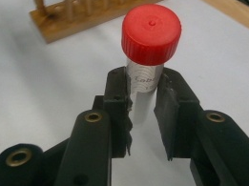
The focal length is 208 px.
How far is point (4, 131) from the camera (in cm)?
21.7
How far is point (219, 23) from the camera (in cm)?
34.8
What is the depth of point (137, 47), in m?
0.065
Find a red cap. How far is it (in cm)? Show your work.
Position in the image: (151, 32)
Edges: (147, 65), (154, 4)
Size in the image = √((154 − 147)² + (65 − 4)²) = 61 px
Real size ≈ 2.0 cm
Distance from the camera = focal length × real size ÷ size in the image = 208 × 2.0 ÷ 61 = 6.8 cm
